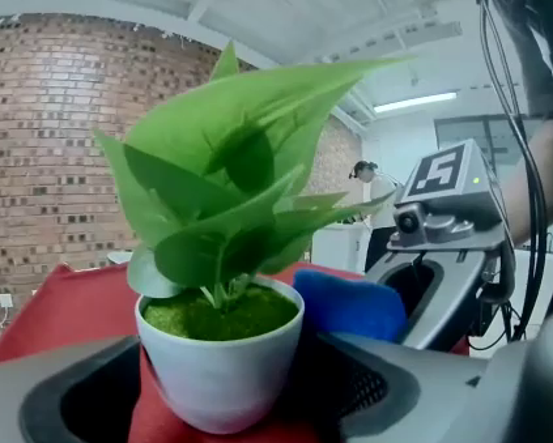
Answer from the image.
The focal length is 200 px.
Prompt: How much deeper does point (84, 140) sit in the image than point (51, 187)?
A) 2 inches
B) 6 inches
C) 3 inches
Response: B)

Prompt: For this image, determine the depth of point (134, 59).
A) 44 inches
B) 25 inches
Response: A)

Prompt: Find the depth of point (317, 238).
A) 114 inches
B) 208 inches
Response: A)

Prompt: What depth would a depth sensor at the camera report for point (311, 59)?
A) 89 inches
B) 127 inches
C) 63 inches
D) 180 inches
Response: A)

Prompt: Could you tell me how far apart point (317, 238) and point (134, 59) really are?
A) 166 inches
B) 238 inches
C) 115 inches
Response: C)

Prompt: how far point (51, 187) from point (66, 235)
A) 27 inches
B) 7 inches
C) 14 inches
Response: C)

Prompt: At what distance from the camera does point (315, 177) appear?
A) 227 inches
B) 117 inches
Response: B)

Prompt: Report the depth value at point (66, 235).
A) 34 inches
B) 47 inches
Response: A)

